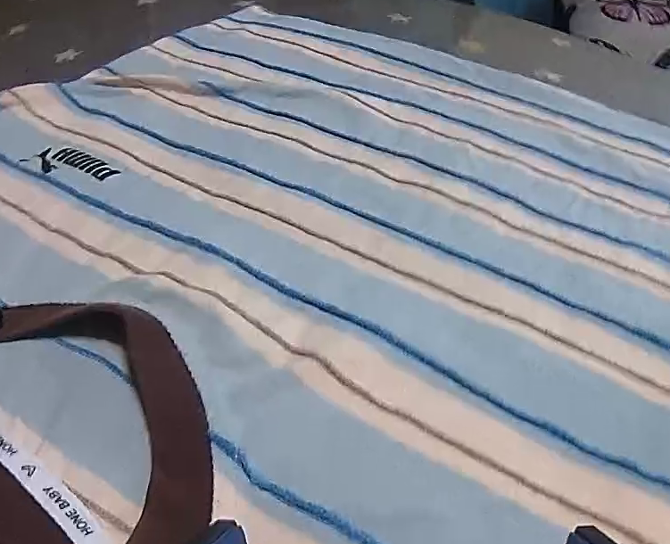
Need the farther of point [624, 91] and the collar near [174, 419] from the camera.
Point [624, 91]
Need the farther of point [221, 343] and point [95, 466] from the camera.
Point [221, 343]
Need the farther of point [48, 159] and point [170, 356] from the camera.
Point [48, 159]
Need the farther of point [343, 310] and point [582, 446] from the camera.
Point [343, 310]
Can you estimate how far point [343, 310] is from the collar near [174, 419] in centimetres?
Approx. 7.5 cm
